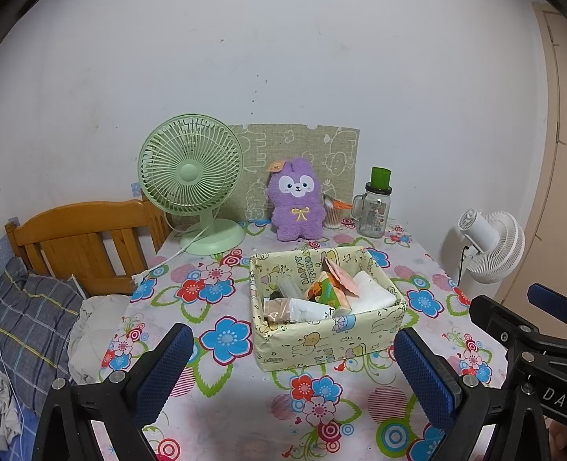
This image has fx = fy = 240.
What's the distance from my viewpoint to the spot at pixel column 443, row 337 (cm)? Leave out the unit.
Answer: 31.9
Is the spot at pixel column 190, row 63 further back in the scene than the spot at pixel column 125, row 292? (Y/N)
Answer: N
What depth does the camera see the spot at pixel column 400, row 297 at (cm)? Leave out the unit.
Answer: 28.6
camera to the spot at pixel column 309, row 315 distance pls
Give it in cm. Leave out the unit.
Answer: 28.6
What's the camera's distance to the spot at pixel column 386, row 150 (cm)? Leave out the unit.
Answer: 67.2
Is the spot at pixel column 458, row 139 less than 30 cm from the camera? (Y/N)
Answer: N
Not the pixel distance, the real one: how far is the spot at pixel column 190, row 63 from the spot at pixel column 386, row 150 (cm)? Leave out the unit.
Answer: 62.7
